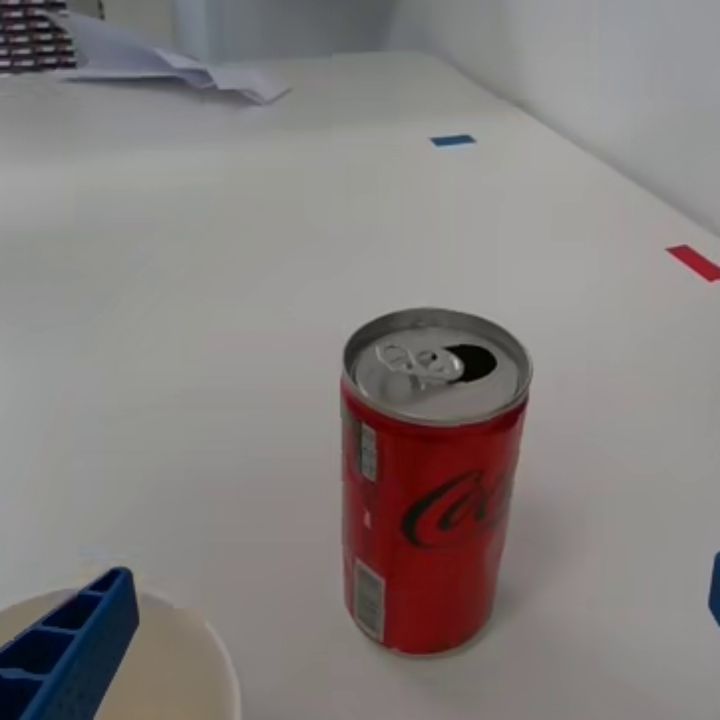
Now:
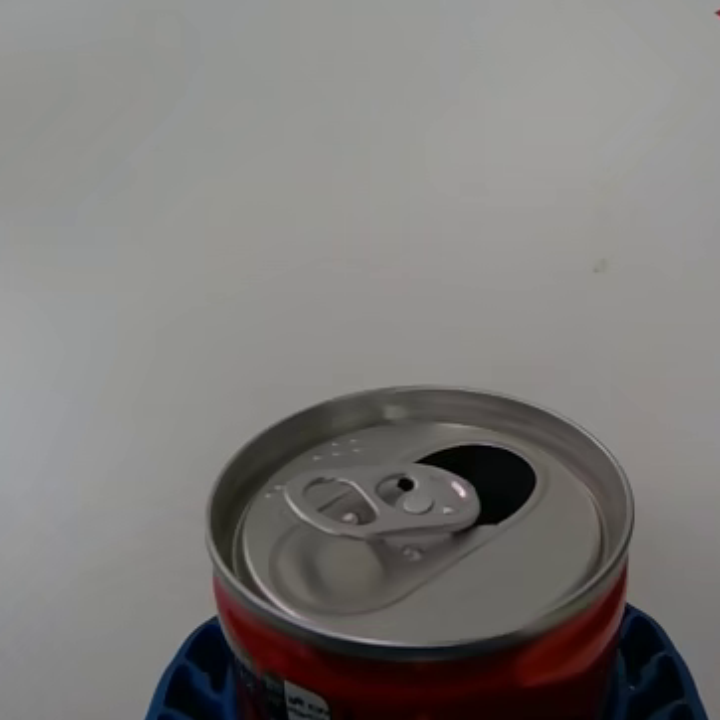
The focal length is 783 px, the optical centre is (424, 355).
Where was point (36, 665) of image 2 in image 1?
[164, 531]
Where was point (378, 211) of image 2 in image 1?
hidden
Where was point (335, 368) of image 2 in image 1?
hidden
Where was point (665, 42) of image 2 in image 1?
[627, 260]
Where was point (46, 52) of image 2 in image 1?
[195, 193]
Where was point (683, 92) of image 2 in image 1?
[635, 290]
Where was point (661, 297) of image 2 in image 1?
[602, 399]
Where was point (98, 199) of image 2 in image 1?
[226, 286]
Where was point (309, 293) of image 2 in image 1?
hidden
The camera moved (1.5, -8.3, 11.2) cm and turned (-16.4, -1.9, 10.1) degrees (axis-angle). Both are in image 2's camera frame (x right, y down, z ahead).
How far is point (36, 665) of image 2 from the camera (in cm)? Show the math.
Match in image 1: (164, 531)
Lens distortion: small
Corrected for the turn = (164, 531) rotated by (16.4, 1.9, -10.1) degrees = (214, 343)
Shift in y = 343 - 665 = -322 px
Pixels from centre = 343 - 355 = -12 px
Depth = (focal length * move down - pixels from centre * move ahead) / shift = (783 * (-8.3) - (-12) * 11.2) / (-322) = (-6498.9 - (-134.4)) / (-322) = -6364.5 / (-322) = 19.8 cm
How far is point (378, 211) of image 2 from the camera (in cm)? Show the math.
Match in image 1: hidden, so can't triangulate
Depth: about 28.7 cm
